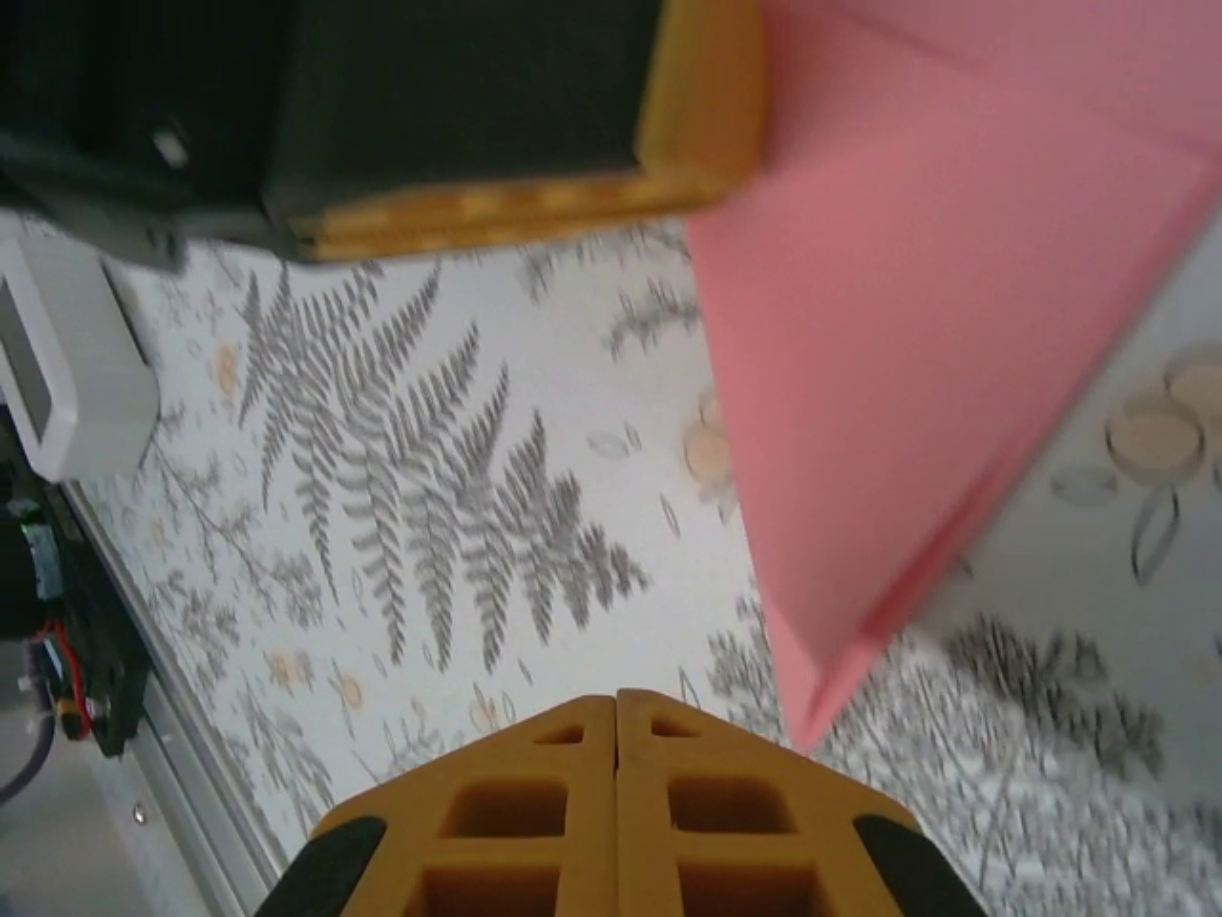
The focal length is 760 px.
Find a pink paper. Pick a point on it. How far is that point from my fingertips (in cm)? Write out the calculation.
Where the fingertips would meet: at (617, 731), depth ≈ 9.4 cm
Pink paper: at (951, 234), depth ≈ 9.8 cm
Ahead = object depth - fingertip depth = 9.8 - 9.4 = 0.4 cm
Right of the fingertips ≈ 4.4 cm
Down from the fingertips ≈ -6.3 cm
Total distance = √(ahead² + right² + down²) = √(0.4² + 4.4² + (-6.3)²) = 7.7 cm
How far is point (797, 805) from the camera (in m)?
0.065
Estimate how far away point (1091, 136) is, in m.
0.087
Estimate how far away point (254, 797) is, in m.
0.264
